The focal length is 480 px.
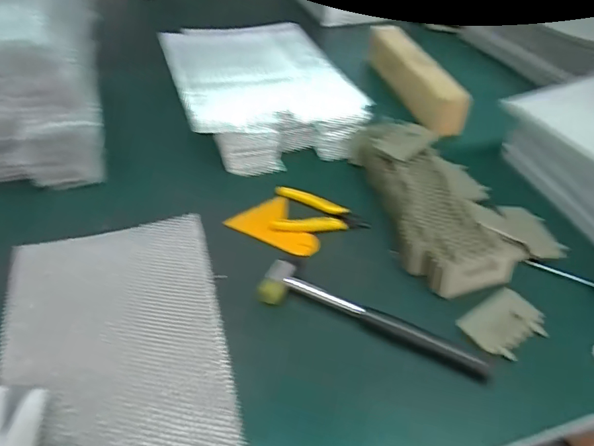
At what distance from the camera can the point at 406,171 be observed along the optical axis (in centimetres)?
59.4

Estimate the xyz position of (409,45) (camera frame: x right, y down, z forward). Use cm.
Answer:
(18.8, -29.8, 80.0)

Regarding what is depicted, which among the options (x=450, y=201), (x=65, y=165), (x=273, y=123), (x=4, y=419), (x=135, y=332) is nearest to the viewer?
(x=4, y=419)

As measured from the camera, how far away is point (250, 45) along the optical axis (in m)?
0.823

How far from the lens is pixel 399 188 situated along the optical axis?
1.888ft

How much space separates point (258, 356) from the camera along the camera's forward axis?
524 millimetres

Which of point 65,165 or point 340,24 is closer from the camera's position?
point 65,165

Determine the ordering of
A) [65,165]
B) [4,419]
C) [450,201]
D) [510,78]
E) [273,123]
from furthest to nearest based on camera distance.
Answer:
[510,78] → [273,123] → [65,165] → [450,201] → [4,419]

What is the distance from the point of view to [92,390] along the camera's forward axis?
43.0cm

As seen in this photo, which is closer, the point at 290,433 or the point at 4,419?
the point at 4,419

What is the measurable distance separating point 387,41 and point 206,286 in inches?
22.35

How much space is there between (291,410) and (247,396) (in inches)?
1.98

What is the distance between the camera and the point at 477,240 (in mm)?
515

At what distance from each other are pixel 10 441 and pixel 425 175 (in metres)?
0.499

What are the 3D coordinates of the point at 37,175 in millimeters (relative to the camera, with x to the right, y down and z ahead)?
(-329, -60, 604)

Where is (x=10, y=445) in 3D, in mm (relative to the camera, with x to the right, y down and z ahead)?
(-221, 171, 367)

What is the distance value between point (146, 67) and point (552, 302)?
3.006ft

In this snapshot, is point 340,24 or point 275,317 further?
point 340,24

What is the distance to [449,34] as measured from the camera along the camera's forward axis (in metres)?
1.015

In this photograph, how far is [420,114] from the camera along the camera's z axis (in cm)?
79.4

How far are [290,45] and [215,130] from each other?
0.949 feet

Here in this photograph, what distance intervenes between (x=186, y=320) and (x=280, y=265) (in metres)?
0.114

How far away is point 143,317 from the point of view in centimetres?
49.0
